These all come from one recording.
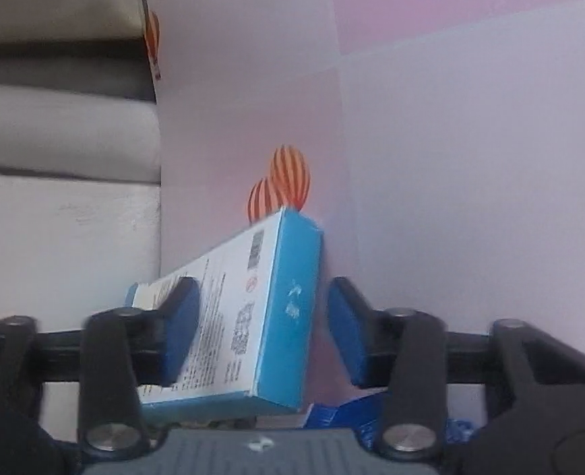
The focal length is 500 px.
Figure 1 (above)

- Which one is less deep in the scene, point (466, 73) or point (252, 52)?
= point (466, 73)
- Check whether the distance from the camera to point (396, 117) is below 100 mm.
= no
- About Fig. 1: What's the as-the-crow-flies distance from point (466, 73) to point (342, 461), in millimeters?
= 129
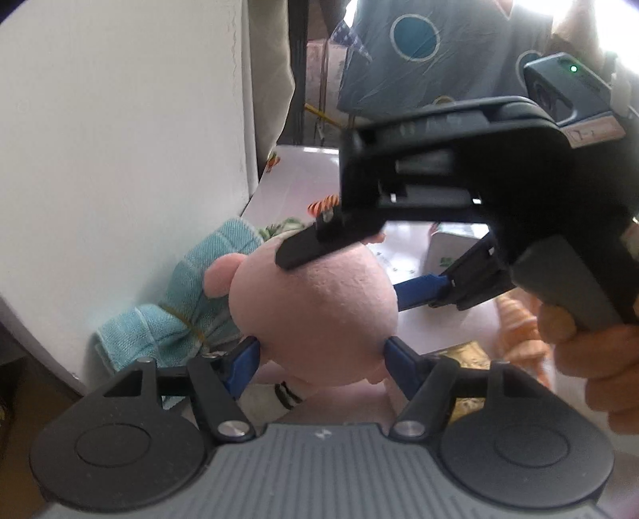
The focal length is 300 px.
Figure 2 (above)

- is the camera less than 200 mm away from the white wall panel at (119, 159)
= yes
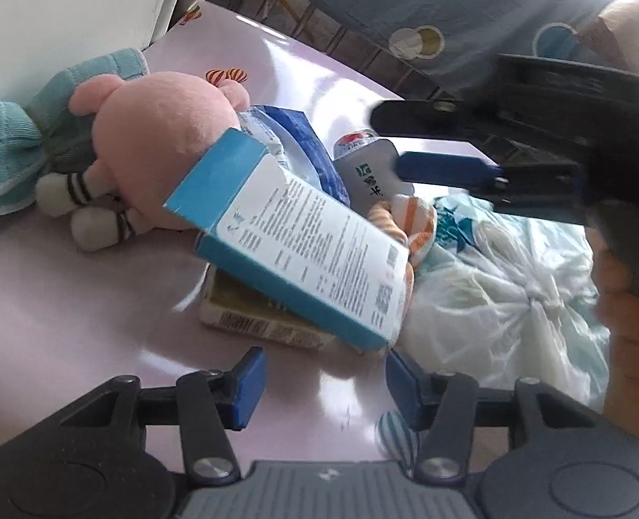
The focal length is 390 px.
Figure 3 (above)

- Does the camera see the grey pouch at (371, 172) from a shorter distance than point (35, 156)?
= no
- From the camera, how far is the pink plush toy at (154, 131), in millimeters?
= 175
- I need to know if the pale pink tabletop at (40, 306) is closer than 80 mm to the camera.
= no
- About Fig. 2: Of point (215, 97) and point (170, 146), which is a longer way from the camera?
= point (215, 97)
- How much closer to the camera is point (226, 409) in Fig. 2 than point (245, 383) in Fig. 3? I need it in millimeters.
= 43
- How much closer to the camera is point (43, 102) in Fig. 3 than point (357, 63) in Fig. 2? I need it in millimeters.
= 877
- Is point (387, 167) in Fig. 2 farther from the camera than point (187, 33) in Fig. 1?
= no
